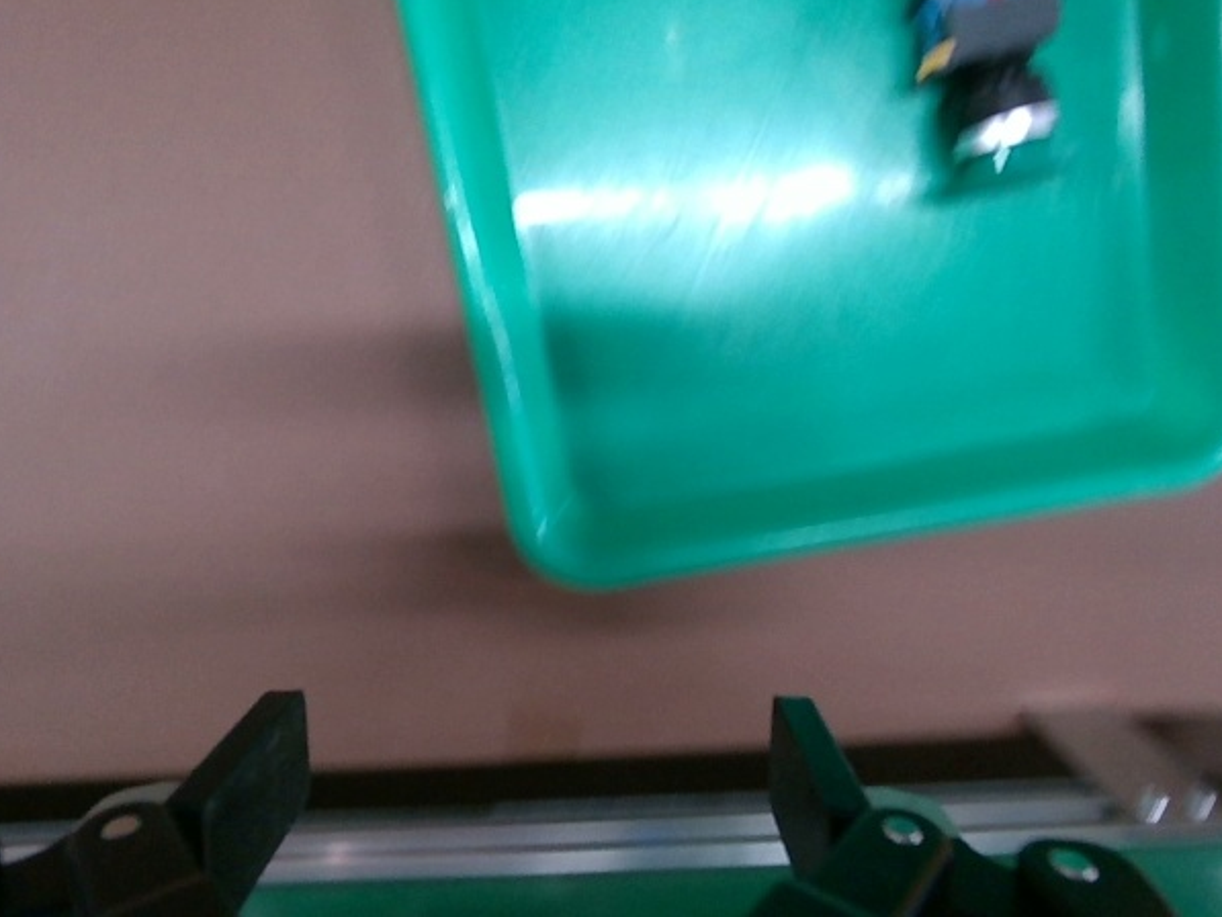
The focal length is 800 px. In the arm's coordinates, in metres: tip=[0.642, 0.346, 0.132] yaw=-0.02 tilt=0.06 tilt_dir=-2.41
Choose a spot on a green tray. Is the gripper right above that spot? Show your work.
Green tray: pixel (758, 344)
Spot straight below the gripper: (579, 547)
Error right in the image ≈ 0.064 m
Error up in the image ≈ 0.069 m
Image right, in the arm's axes = (cos(yaw), sin(yaw)) = (cos(-0.02), sin(-0.02)) = (1.000, -0.020)
Image up, in the arm's axes = (-sin(yaw), cos(yaw)) = (0.020, 1.000)
Move = error right · image right + error up · image up = 0.064 · (1.000, -0.020) + 0.069 · (0.020, 1.000) = (0.065, 0.068) m
Target = tip + move = (0.642, 0.346) + (0.065, 0.068) = (0.707, 0.414) m
Length of the move = √(0.065² + 0.068²) = 0.094 m
Lined up (within 0.02 m)? 0.094 ≥ 0.02, so no
